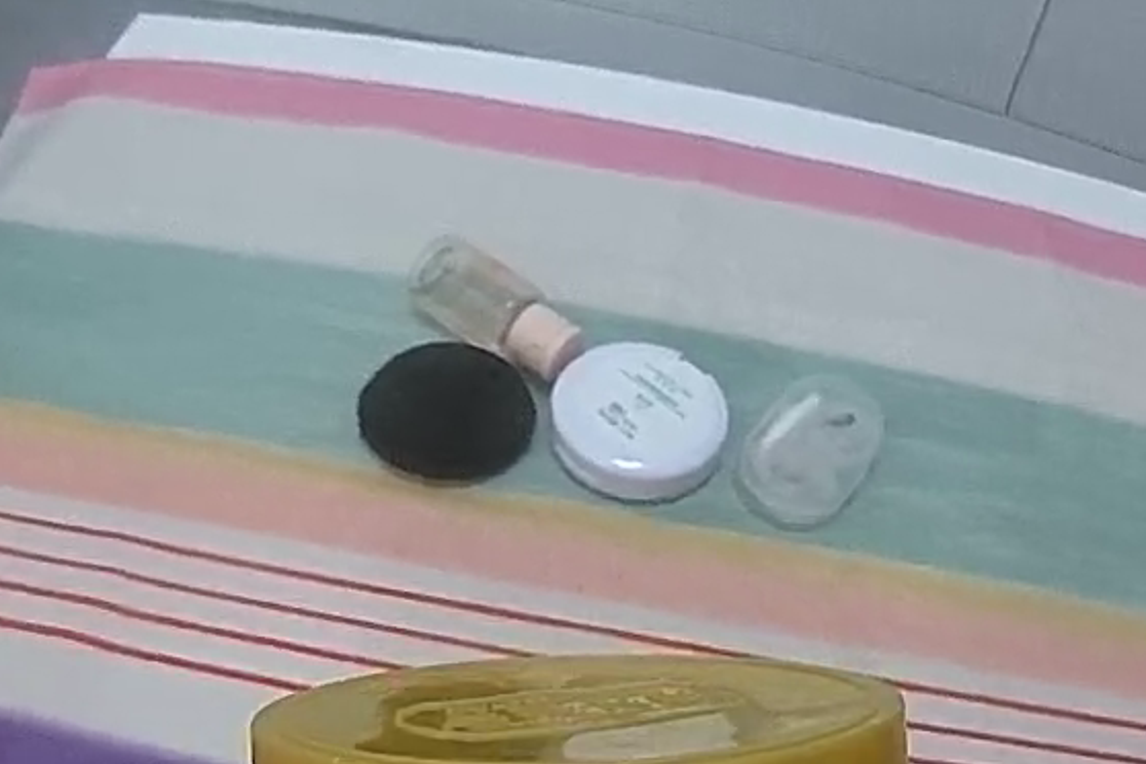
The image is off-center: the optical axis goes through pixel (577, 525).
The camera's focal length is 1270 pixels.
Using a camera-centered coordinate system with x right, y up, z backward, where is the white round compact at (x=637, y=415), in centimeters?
1.9, 3.8, -39.4
